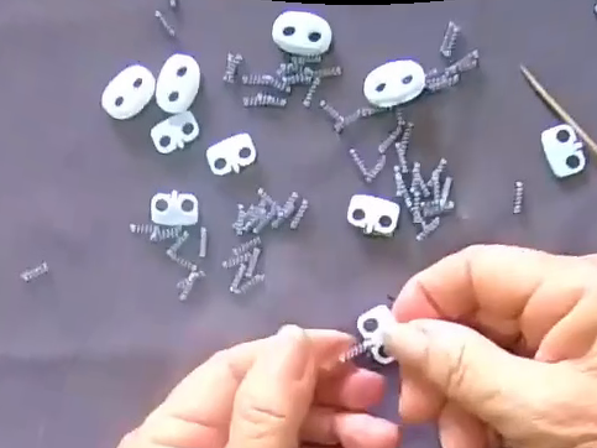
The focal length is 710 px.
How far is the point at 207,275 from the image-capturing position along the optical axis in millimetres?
275

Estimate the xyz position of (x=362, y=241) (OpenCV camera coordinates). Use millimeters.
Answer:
(24, 7, 270)

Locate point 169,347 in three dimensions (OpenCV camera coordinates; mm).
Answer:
(-50, 47, 274)

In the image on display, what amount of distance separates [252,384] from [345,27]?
5.48 inches

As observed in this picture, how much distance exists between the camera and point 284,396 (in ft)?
0.72

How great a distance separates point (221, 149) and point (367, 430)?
0.12m

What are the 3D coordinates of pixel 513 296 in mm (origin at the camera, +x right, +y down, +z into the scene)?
(66, 22, 220)

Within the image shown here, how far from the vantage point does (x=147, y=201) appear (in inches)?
10.92

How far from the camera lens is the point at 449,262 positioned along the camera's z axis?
23.5cm

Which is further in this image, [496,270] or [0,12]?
[0,12]

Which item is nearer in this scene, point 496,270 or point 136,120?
point 496,270

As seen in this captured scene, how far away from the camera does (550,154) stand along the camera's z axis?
26.6 cm

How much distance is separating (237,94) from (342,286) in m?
0.08

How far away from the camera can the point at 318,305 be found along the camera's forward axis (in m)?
0.27

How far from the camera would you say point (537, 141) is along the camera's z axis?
10.50 inches

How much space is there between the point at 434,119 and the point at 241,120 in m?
0.07

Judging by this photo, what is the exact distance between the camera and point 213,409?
0.23 meters

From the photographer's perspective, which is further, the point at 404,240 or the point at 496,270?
the point at 404,240

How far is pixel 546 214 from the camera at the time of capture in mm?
265

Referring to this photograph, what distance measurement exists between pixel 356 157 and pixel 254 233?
0.160 ft

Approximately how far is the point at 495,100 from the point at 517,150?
2.0 centimetres
